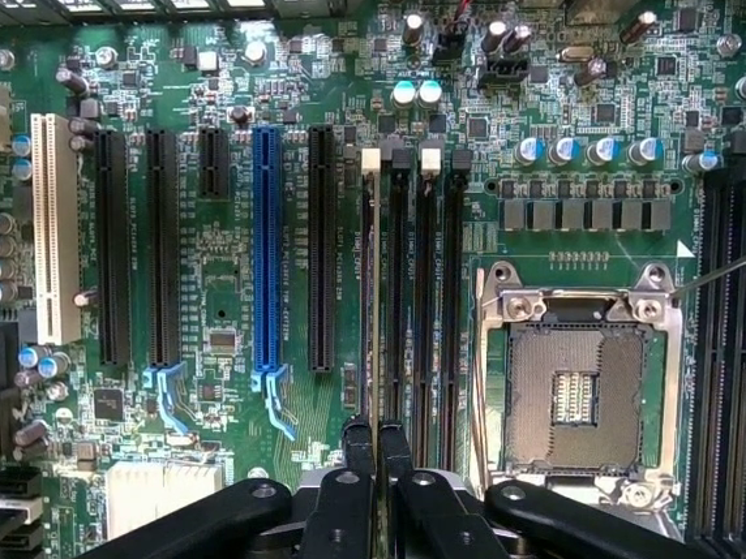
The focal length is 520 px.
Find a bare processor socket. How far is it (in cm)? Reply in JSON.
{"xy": [575, 398], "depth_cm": 19.2}
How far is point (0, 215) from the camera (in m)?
0.199
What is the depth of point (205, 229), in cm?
19.9
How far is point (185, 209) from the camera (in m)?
0.199
